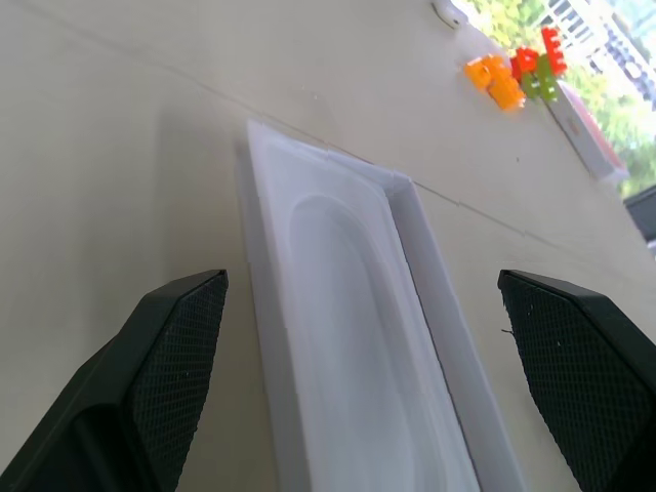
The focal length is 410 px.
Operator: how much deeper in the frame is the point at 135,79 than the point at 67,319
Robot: Around 1.9 inches
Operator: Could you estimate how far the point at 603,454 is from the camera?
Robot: Around 2.5 inches
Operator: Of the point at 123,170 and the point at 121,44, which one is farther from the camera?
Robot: The point at 121,44
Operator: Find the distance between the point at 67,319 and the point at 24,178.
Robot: Around 1.7 inches
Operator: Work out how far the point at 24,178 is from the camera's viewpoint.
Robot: Around 4.3 inches
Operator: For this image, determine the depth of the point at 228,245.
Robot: Around 5.4 inches
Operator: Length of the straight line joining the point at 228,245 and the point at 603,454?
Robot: Around 4.5 inches
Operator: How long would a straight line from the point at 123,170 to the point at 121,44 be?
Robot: Around 2.4 inches
